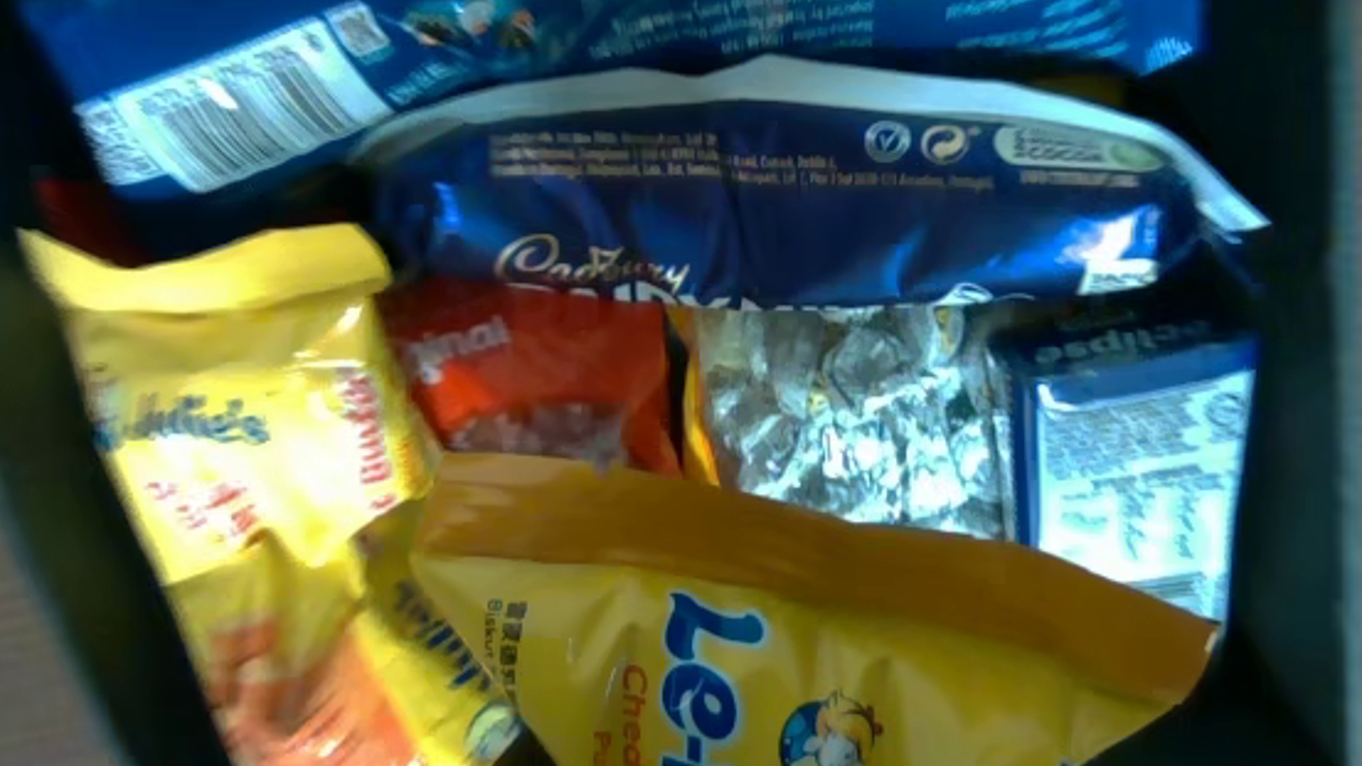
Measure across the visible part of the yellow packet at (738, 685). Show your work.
True size ≈ 5.2 cm
Endpoints: (461, 632), (1094, 753)
Size in pixels = √((1094 − 461)² + (753 − 632)²) = 644 px
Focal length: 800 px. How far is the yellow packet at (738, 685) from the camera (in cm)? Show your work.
Depth = focal length × true size / size in pixels = 800 × 5.2 / 644 = 6.5 cm
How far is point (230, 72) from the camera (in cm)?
11.4
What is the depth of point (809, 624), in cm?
6.5
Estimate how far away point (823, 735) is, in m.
0.061
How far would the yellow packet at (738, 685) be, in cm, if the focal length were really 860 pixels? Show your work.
Depth = focal length × true size / size in pixels = 860 × 5.2 / 644 = 6.9 cm
